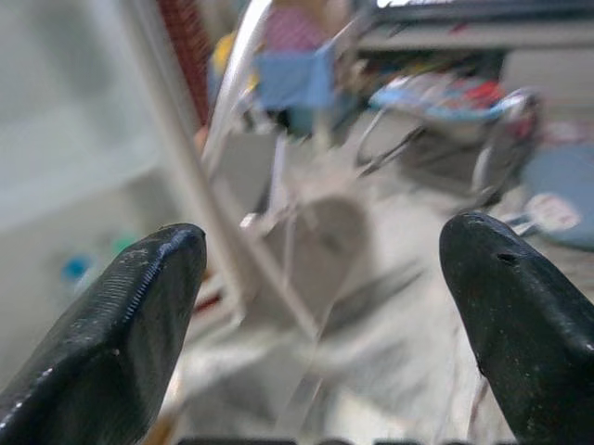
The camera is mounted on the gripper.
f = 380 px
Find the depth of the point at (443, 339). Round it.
Somewhere near 90 cm.
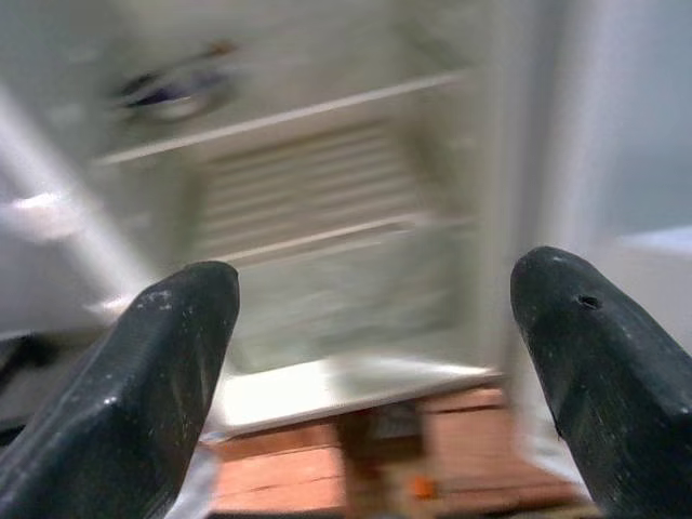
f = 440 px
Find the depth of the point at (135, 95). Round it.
Somewhere near 50 cm.
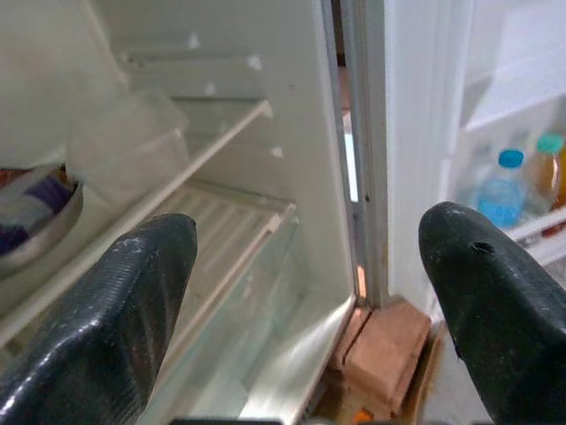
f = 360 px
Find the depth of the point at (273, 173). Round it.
Somewhere near 56 cm.
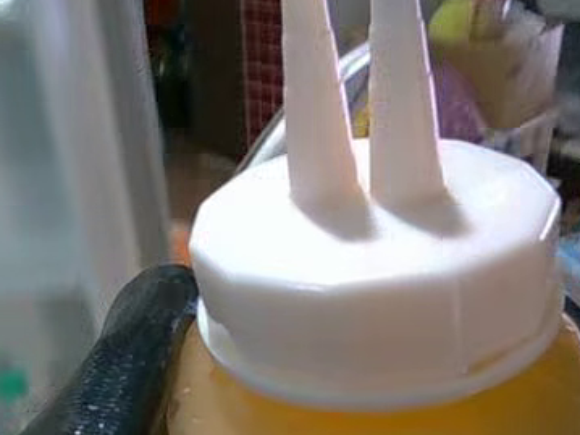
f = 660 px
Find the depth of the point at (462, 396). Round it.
Somewhere near 6 cm.
